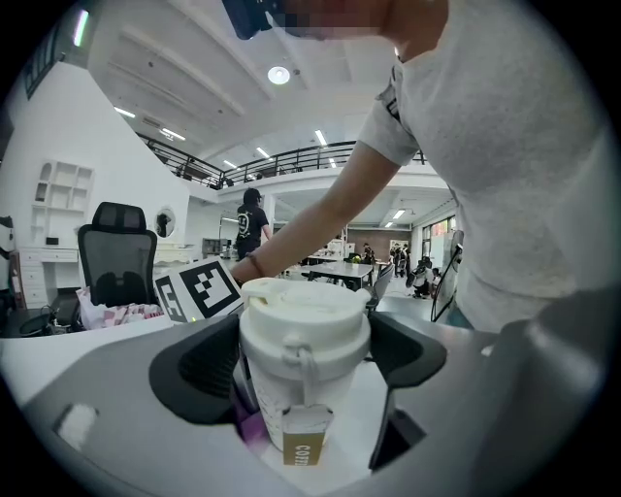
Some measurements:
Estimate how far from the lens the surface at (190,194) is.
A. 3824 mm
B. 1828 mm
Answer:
A.
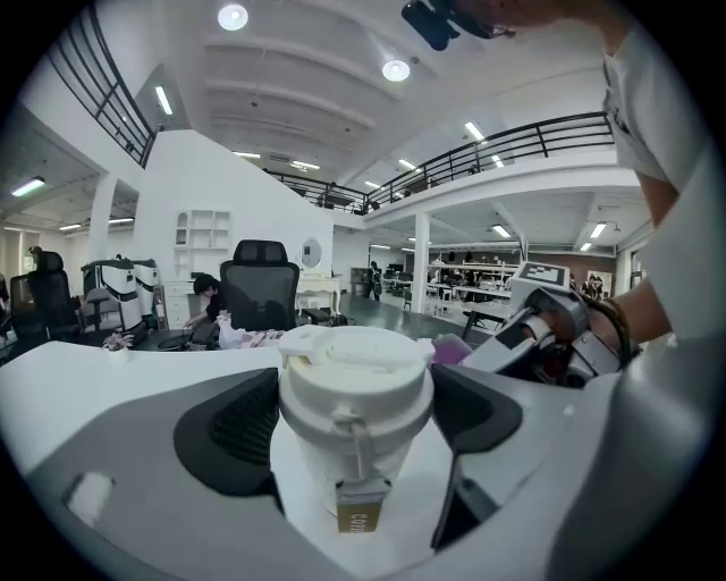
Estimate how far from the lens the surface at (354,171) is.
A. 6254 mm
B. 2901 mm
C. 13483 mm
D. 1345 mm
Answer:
A.
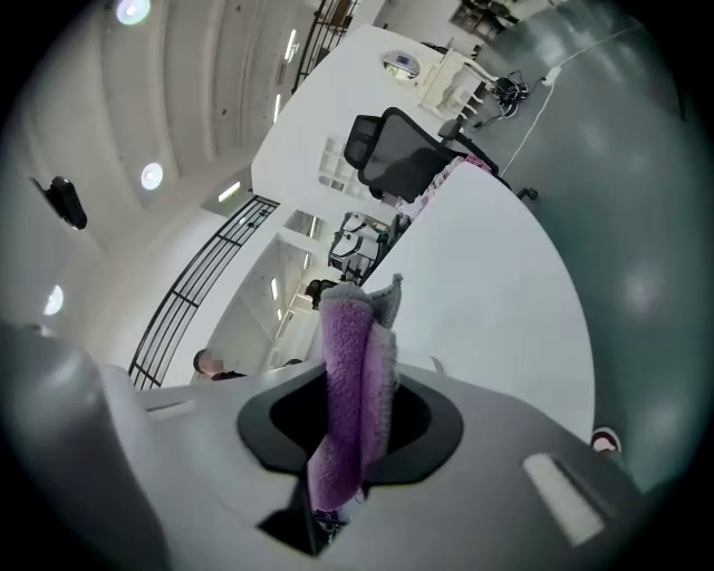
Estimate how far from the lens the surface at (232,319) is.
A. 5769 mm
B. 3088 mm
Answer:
B.
